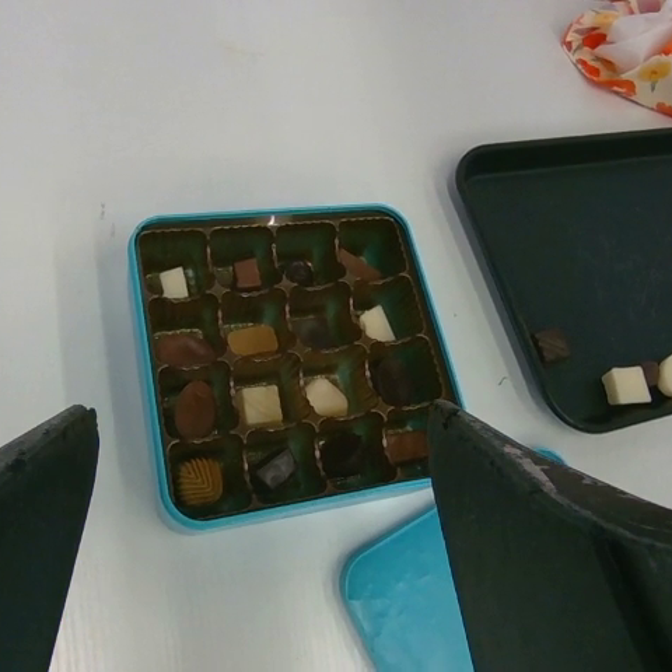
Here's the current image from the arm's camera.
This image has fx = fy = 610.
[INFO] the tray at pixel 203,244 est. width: 0.18 metres
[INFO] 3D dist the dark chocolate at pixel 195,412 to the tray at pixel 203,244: 0.10 metres
